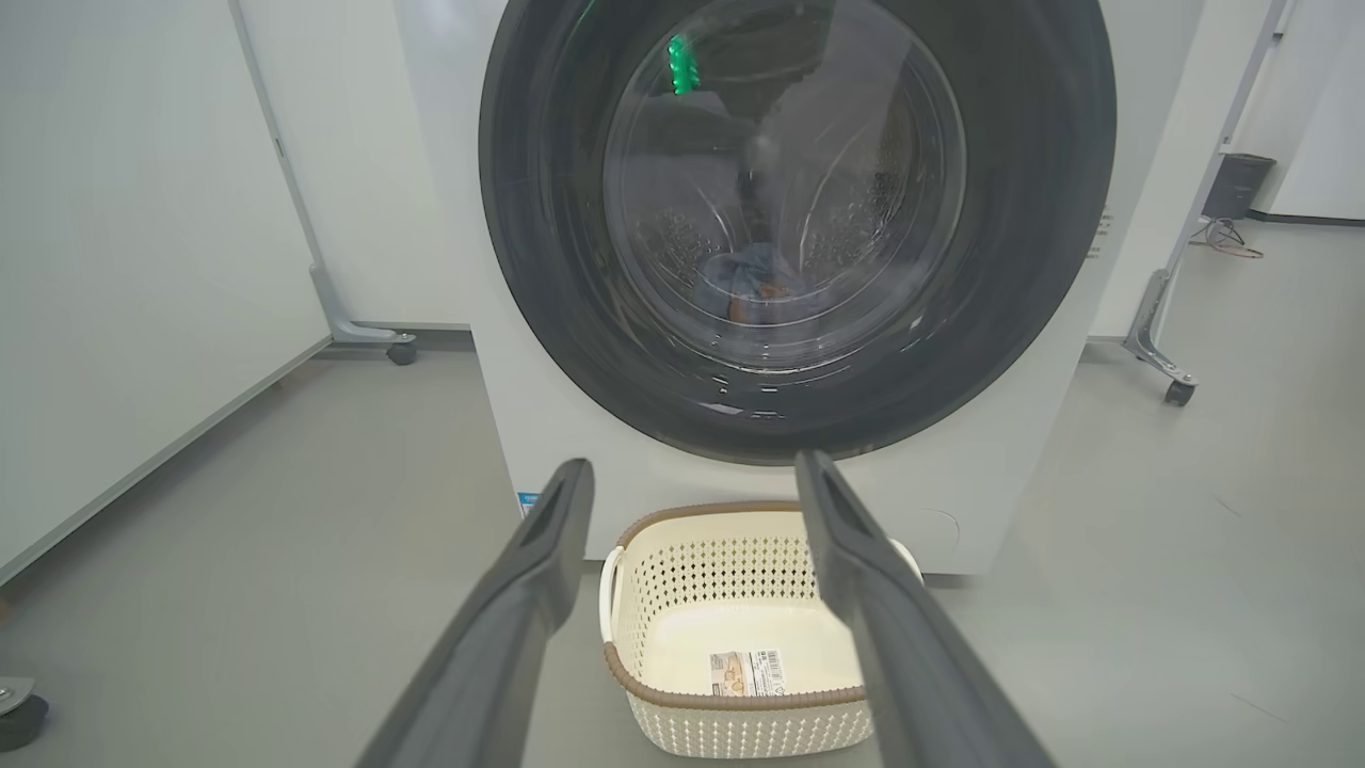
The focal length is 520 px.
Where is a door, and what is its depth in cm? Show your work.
Location: (1024, 266)
Endpoints: (490, 232), (1093, 232)
Size in pixels = 1093 - 490 = 603 px
Actual size ~ 46.5 cm
Depth = focal length * actual size / size in pixels = 520 * 46.5 / 603 = 40.1 cm
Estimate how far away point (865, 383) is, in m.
0.48
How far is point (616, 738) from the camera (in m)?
0.49
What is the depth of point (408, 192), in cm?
97.3
